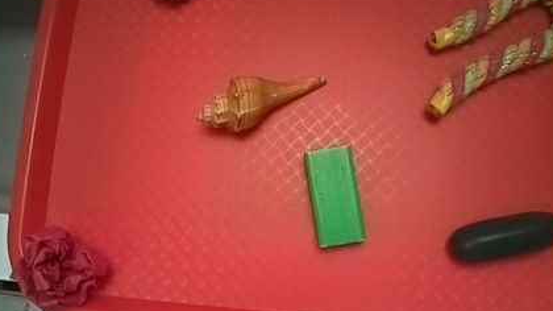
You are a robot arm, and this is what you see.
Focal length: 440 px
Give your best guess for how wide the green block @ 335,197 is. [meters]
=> 0.030 meters or so.
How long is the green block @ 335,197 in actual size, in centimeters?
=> Around 6.2 centimeters long.
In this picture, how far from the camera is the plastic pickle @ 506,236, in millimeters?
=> Close to 265 millimeters.
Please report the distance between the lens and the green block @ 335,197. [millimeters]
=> I'd say 274 millimeters.
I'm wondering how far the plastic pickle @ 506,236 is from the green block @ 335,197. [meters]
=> It's about 0.109 meters.
